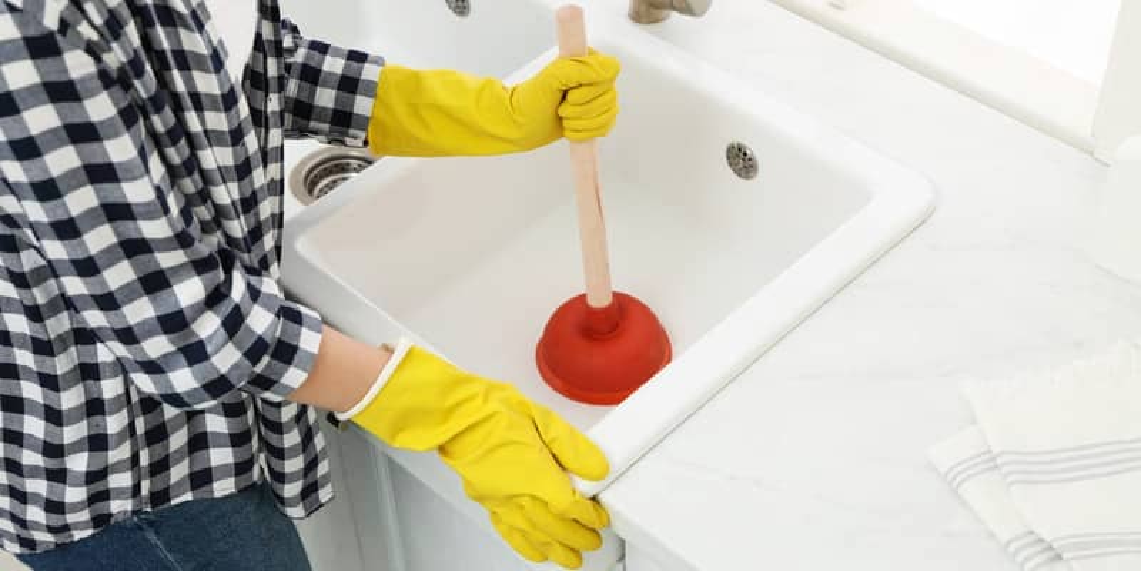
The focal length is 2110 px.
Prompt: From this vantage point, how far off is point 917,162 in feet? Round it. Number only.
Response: 6

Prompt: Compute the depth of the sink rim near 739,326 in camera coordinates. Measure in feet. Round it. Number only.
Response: 6

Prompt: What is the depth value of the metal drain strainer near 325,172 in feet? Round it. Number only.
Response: 8

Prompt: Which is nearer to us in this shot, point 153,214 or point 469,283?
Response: point 153,214

